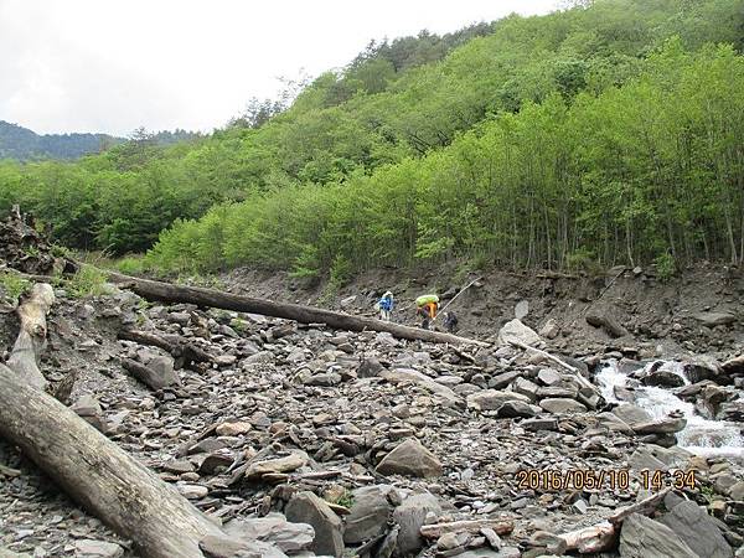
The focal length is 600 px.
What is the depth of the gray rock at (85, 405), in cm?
702.3
